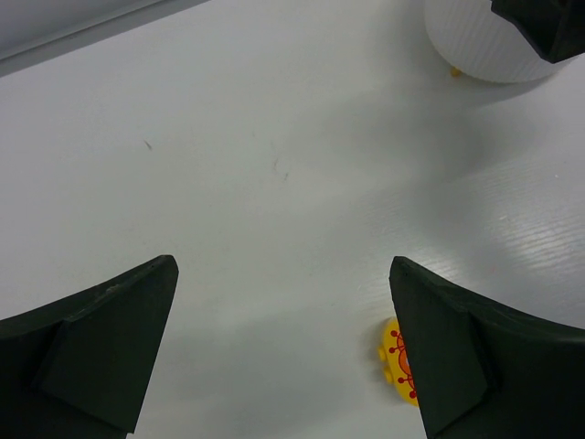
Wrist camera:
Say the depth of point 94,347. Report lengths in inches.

Around 3.6 in

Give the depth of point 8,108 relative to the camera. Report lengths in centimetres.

Around 40.1 cm

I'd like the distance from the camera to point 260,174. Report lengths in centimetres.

Around 33.6 cm

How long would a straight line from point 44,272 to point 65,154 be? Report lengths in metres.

Around 0.124 m

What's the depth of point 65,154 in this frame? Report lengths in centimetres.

Around 37.4 cm

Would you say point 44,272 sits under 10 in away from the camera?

Nope

